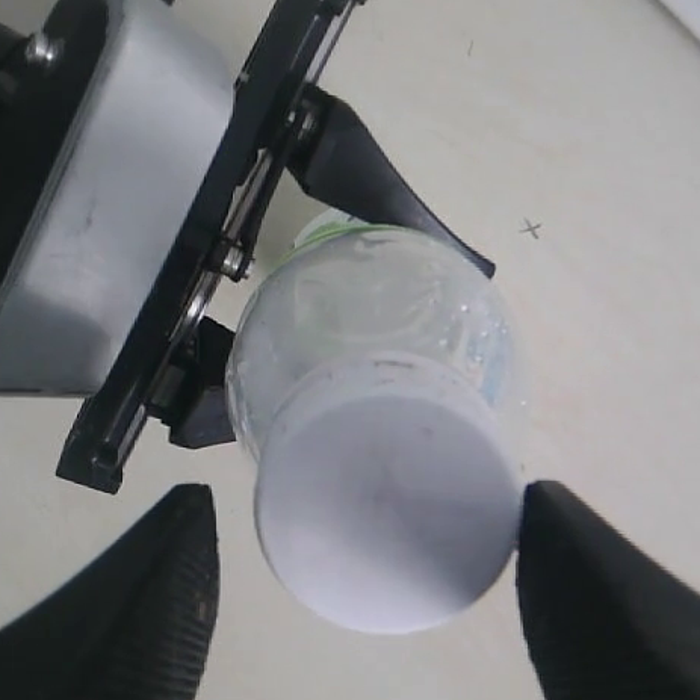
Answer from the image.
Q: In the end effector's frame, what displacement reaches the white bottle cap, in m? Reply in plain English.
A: The arm brings its fingertips to the white bottle cap by translating the gripper 0.002 m right, 0.012 m up and 0.009 m back.
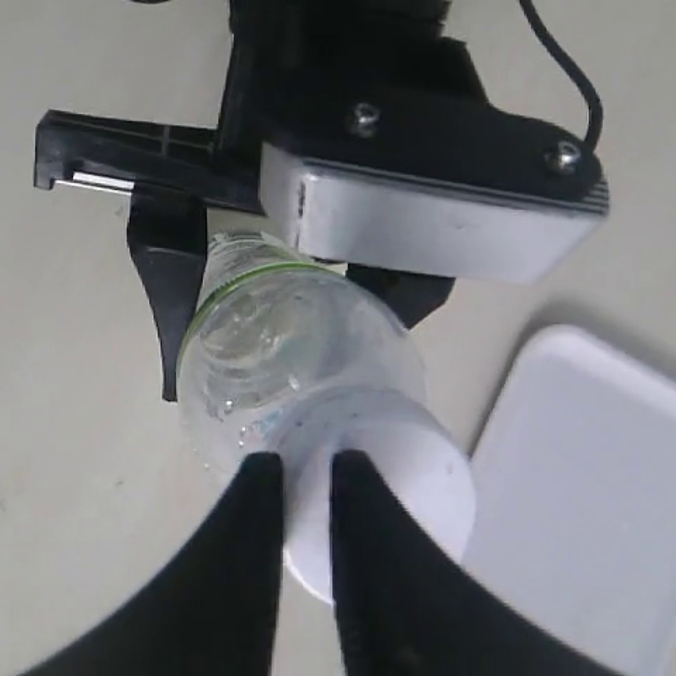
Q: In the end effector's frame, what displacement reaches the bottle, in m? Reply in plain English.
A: The arm brings its fingertips to the bottle by translating the gripper 0.002 m left, 0.007 m up and 0.042 m forward.
